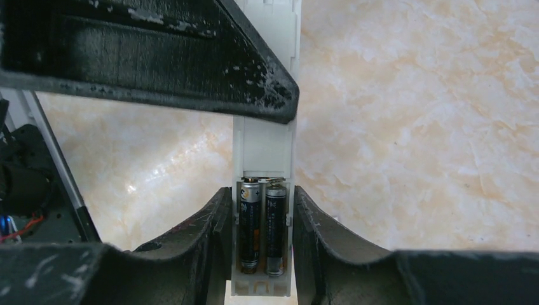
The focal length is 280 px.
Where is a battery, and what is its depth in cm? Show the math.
Pixel: (276, 190)
Opposite edges: (275, 185), (275, 276)
Span in the image = 276 - 185 = 91 px
Real span ≈ 4.3 cm
Distance = focal length × real span / span in the image = 280 × 4.3 / 91 = 13.2 cm
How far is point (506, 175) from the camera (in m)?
0.35
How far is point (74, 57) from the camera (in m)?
0.07
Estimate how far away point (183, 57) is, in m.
0.08
